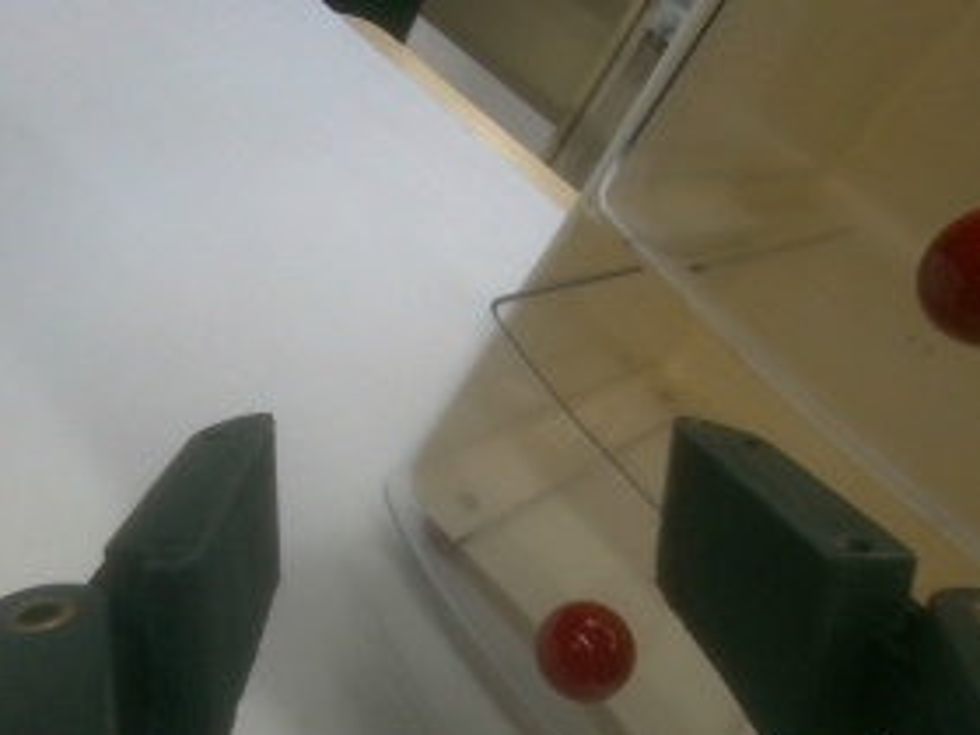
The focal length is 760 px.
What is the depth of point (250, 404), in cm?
22.3
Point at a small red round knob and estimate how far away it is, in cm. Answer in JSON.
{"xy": [582, 649], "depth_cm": 13.3}
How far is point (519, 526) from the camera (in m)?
0.20
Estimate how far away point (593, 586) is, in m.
0.21
